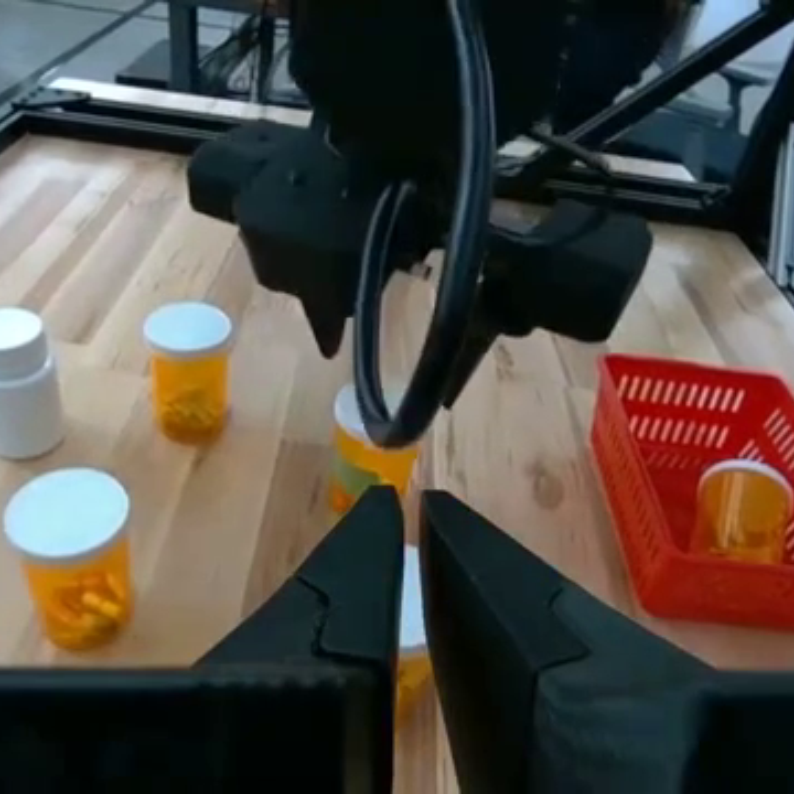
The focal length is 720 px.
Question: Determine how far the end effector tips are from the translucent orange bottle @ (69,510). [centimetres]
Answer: approx. 19.7 centimetres

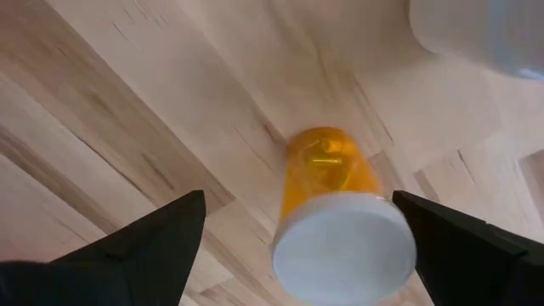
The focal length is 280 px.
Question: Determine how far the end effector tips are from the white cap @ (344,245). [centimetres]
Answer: approx. 3.0 centimetres

